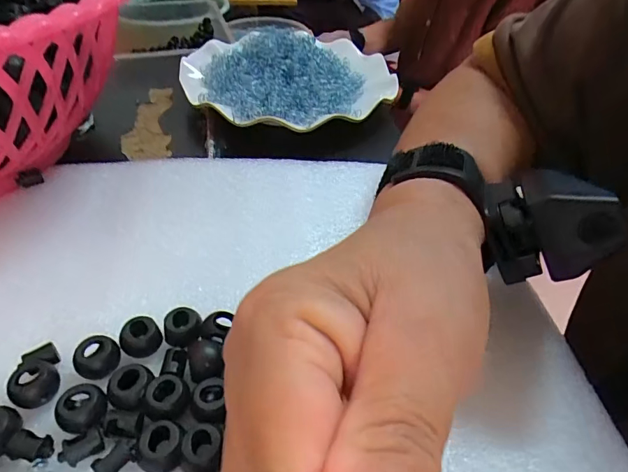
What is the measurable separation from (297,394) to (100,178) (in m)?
0.251

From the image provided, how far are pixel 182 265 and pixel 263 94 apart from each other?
0.485 ft

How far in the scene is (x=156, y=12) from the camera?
126.7 cm

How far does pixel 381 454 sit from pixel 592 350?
0.214m

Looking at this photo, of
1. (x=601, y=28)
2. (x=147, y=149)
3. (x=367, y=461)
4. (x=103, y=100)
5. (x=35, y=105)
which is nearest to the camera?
(x=367, y=461)

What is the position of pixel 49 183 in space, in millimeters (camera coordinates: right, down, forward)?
(-171, -34, 287)

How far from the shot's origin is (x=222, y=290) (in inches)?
10.77

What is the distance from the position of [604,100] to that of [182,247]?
0.794ft

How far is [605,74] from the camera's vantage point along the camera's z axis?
8.31 inches

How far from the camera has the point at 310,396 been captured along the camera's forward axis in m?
0.096

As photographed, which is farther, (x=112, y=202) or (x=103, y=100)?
(x=103, y=100)

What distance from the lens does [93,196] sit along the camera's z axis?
0.286 meters

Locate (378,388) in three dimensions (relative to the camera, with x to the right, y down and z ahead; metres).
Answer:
(0.014, 0.033, 0.096)

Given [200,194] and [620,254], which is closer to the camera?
[620,254]

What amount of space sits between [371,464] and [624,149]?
20.3cm

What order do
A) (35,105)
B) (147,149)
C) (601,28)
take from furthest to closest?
(147,149) → (35,105) → (601,28)

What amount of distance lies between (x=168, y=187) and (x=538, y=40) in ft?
0.762

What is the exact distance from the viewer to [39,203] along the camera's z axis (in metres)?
0.279

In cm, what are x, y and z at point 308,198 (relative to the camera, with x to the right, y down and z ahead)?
(-0.4, -2.4, 28.5)

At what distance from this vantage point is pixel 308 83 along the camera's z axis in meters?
0.360

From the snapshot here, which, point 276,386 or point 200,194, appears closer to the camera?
point 276,386

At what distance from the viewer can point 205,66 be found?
0.398 metres

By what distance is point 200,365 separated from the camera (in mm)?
180
